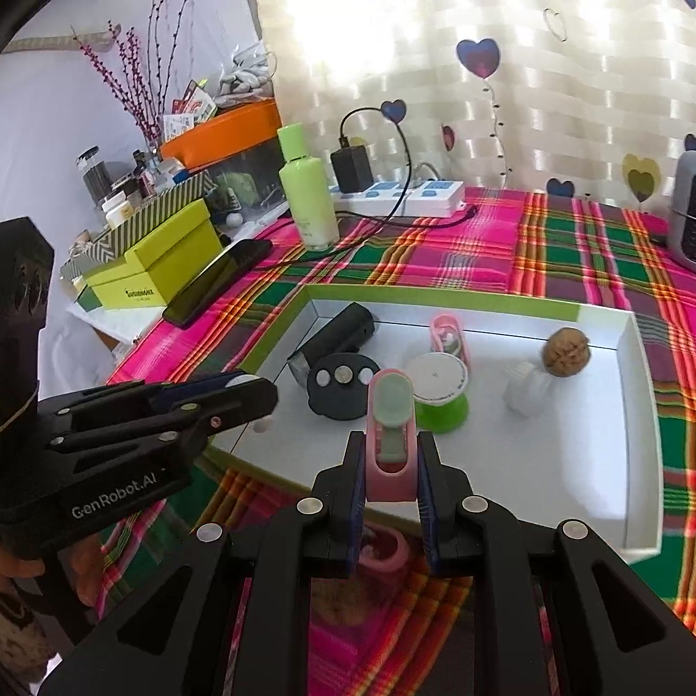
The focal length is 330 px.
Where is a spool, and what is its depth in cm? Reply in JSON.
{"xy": [438, 375], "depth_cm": 16.8}
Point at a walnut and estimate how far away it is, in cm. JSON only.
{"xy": [566, 354], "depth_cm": 17.2}
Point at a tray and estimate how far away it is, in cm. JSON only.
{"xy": [587, 460], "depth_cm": 14.8}
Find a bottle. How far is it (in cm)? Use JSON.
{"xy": [304, 177], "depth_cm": 30.6}
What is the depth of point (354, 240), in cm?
37.3
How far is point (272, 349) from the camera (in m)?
0.225
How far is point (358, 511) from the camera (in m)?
0.081
